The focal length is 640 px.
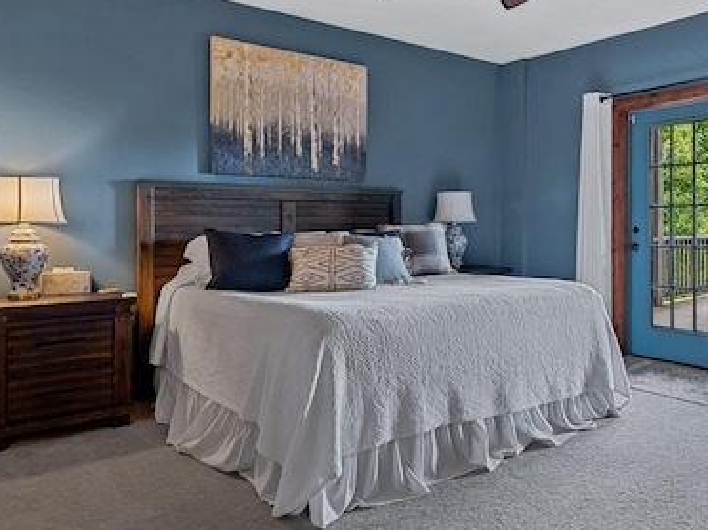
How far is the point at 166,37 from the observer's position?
14.0ft

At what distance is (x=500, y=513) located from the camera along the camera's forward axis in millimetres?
2453

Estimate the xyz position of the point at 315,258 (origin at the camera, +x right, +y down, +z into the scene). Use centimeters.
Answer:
(-20, -4, 368)

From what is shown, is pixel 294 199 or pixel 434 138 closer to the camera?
pixel 294 199

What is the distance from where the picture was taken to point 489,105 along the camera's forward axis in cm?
593

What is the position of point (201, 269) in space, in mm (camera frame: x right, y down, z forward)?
(-881, 19, 3994)

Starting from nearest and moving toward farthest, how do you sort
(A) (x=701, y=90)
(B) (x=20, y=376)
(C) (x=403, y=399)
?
(C) (x=403, y=399) < (B) (x=20, y=376) < (A) (x=701, y=90)

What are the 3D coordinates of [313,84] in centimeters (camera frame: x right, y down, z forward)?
(-28, -133, 476)

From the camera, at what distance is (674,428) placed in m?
3.28

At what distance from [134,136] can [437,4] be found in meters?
2.17

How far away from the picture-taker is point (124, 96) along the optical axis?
4153mm

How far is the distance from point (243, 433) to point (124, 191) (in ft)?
6.29

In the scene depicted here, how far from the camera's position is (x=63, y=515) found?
8.68 ft

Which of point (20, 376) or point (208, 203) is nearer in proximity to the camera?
point (20, 376)

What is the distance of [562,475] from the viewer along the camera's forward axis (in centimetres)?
276

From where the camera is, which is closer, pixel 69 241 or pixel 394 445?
pixel 394 445

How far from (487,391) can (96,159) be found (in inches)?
107

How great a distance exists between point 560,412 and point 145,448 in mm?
2089

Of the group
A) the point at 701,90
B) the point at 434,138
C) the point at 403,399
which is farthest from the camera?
the point at 434,138

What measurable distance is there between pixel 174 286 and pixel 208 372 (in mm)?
905

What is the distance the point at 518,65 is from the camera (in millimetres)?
5769

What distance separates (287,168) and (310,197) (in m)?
0.26

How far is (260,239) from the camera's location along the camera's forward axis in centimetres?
382
